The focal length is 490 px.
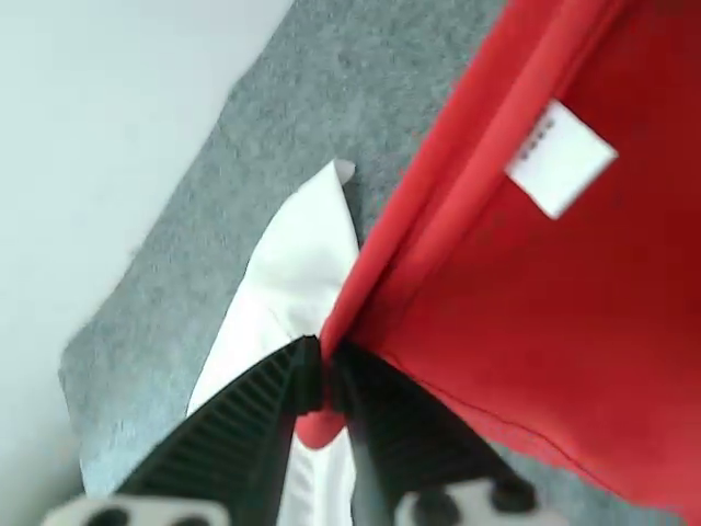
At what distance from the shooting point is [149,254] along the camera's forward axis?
45.1 cm

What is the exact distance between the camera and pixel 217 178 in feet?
1.299

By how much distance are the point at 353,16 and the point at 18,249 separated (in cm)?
33.4

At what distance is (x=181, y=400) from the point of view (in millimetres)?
394

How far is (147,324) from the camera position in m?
0.439

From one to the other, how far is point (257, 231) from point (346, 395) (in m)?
0.260

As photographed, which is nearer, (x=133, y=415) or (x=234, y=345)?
(x=234, y=345)

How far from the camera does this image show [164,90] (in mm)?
385

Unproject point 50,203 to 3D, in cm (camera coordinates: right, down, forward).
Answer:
(-24.3, -4.9, 40.4)

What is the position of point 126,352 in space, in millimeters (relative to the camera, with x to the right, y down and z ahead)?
(-205, 81, 456)

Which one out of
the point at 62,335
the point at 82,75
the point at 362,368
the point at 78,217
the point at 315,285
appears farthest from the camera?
the point at 62,335

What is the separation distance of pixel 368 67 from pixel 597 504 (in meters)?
0.259

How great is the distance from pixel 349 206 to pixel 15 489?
25.14 inches

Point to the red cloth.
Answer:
(526, 318)

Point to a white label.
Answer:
(559,159)

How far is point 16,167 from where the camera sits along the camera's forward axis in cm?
37.1

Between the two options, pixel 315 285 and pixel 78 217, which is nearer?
pixel 315 285

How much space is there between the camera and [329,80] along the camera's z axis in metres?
0.326

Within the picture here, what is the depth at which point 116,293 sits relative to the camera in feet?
1.581
